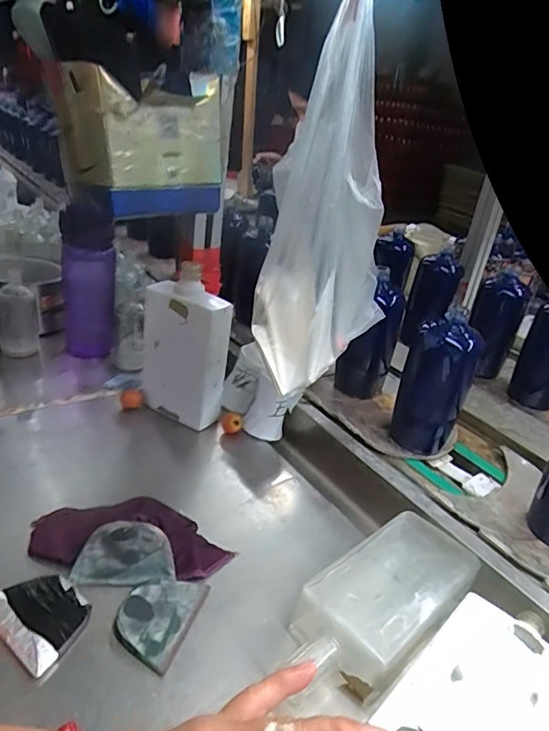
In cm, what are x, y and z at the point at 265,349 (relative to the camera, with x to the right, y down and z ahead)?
(-0.8, -1.5, 48.5)

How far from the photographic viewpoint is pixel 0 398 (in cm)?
68.2

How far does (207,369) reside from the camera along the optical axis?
629 millimetres

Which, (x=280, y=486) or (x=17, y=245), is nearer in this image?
(x=280, y=486)

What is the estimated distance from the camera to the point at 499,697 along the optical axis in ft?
1.139

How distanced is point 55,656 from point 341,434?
1.282 feet

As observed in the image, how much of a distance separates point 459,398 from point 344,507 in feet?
0.663

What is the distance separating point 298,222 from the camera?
457mm

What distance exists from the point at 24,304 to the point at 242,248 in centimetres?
39.4

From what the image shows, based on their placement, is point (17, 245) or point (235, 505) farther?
point (17, 245)

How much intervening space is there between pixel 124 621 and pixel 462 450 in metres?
0.482

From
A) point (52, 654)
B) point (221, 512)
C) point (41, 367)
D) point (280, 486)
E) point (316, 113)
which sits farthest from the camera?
point (41, 367)

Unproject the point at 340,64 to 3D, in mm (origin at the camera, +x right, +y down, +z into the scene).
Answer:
(55, -249, 423)

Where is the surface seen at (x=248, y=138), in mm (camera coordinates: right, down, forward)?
(-99, -870, 1959)

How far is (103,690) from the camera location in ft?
1.175

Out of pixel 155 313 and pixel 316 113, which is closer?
pixel 316 113

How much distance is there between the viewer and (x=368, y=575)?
16.86 inches

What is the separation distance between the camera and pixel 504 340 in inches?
34.23

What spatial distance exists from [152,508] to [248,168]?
1823mm

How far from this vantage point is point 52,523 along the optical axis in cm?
47.5

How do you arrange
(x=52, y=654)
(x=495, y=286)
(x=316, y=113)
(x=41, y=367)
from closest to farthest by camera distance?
(x=52, y=654) < (x=316, y=113) < (x=41, y=367) < (x=495, y=286)

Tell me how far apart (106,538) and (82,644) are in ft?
0.292

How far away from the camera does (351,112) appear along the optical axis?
423 mm
